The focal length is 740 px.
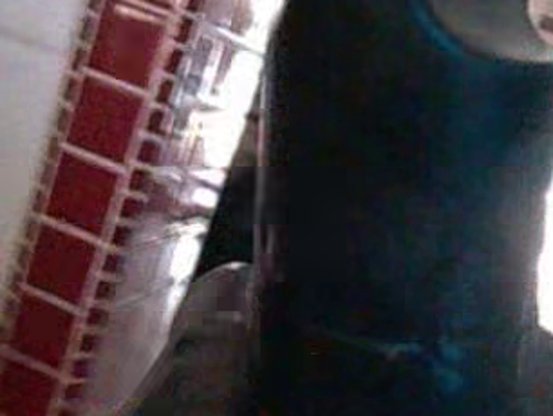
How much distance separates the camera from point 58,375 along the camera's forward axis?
48.7 centimetres

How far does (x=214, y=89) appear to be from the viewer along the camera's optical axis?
52.2 centimetres

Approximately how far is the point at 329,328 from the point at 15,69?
46.5 cm

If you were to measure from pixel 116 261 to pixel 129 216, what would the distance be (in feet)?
0.101

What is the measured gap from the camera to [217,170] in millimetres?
612

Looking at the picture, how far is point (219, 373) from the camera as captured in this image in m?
0.065

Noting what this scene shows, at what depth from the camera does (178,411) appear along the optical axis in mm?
62

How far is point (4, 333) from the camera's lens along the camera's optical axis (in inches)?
19.54

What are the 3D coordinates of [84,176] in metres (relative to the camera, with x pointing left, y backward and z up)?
(0.119, -0.466, 0.019)

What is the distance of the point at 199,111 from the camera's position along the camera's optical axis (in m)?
0.509

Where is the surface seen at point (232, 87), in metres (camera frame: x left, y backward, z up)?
(0.033, -0.559, 0.088)

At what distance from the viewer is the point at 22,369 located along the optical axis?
49.5 centimetres

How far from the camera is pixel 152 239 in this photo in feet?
1.716

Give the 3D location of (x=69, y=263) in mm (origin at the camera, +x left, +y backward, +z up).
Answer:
(132, -476, -36)
